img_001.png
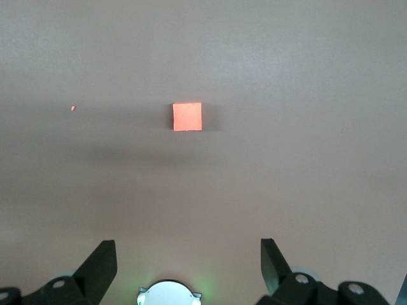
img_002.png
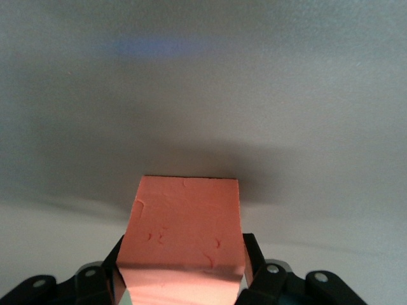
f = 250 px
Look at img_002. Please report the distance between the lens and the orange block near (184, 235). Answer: 0.127 m
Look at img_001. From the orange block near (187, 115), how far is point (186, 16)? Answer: 0.217 m
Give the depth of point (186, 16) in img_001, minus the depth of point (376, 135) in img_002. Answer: 0.400 m
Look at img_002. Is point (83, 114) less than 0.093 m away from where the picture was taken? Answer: No
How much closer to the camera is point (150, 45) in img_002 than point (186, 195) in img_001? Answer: 0.539 m
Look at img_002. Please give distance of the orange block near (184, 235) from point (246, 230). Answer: 0.082 m
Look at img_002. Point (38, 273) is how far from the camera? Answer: 0.265 m
